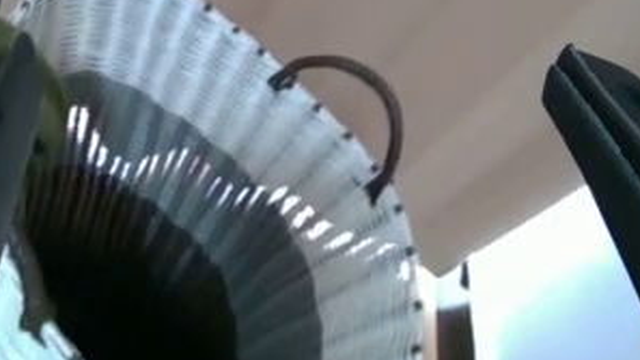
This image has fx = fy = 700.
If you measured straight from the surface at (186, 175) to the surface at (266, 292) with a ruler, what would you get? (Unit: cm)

15.4 centimetres

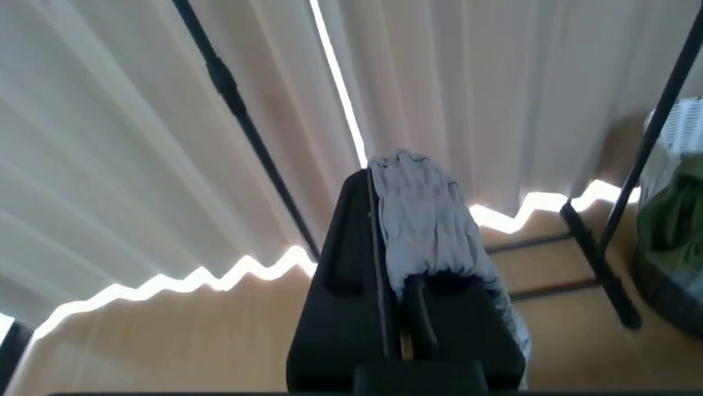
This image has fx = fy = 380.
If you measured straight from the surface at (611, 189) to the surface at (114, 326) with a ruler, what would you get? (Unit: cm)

170.8 centimetres

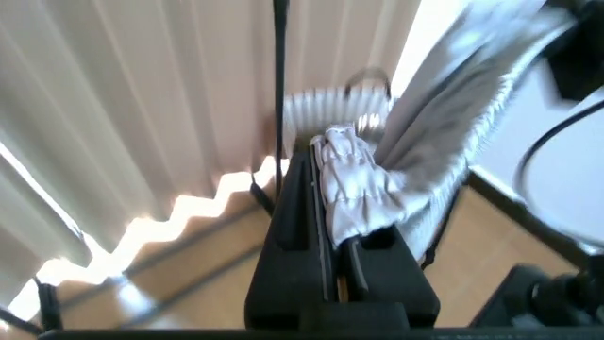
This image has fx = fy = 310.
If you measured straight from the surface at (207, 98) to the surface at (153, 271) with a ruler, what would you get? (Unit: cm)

59.2 centimetres

